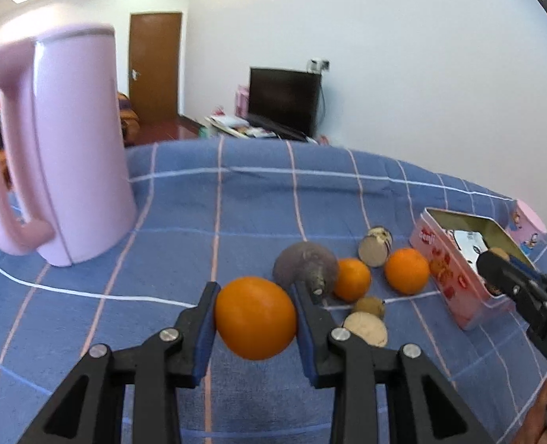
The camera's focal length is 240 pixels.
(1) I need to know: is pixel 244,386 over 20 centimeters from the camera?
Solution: Nope
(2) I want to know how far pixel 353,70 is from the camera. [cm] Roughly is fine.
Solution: Maybe 125 centimeters.
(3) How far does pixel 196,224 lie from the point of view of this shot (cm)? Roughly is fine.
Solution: It's roughly 25 centimeters from the lens.
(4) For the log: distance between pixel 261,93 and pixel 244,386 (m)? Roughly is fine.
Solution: Around 1.99 meters, point to point.
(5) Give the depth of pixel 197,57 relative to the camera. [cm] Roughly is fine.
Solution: That's 282 centimeters.
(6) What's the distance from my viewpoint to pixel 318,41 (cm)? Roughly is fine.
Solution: It's roughly 134 centimeters from the lens.
